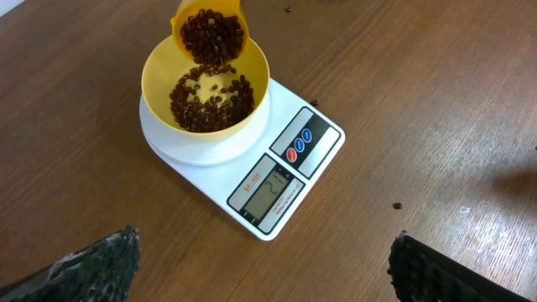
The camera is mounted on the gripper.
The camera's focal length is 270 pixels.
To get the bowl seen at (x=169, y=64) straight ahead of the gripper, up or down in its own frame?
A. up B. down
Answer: A
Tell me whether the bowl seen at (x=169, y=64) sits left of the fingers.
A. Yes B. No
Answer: A
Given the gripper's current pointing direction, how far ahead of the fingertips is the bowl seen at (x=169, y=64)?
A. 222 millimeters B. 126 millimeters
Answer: A
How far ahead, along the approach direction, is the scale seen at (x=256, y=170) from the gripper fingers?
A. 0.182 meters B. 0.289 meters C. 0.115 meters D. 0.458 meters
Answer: A
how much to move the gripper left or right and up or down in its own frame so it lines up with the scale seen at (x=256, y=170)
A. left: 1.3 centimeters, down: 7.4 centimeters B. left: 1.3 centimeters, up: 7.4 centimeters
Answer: A
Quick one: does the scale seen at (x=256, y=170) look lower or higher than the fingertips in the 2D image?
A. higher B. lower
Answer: A
